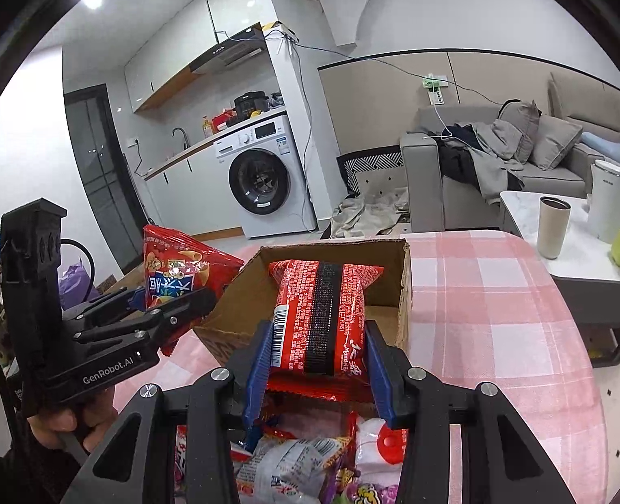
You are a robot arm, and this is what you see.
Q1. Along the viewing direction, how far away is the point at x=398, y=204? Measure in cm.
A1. approximately 176.0 centimeters

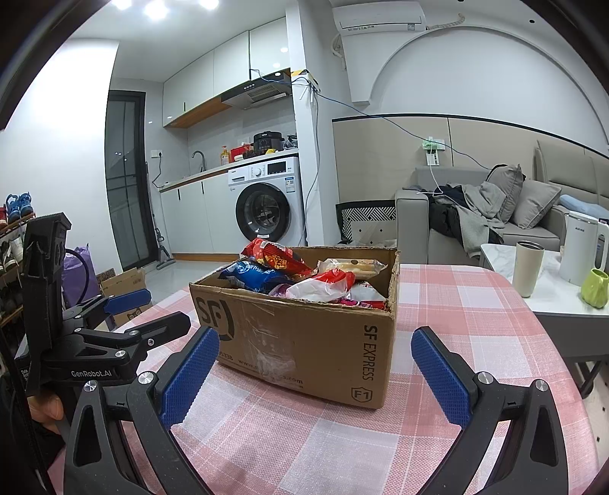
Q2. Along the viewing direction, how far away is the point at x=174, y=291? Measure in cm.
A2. approximately 169.6 centimeters

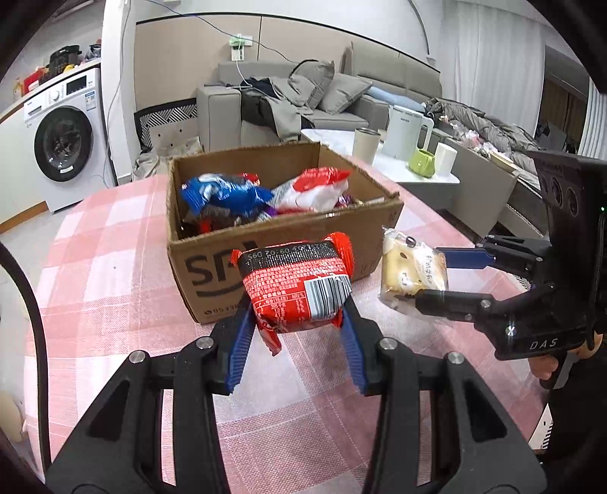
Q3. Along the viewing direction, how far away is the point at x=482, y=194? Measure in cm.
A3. approximately 108.0 centimeters

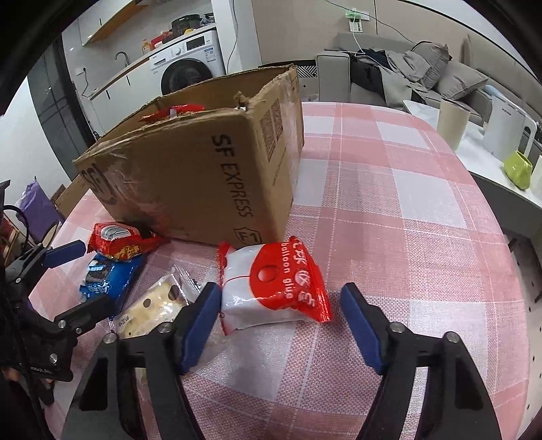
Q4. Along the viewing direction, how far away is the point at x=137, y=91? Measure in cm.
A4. approximately 127.3 centimeters

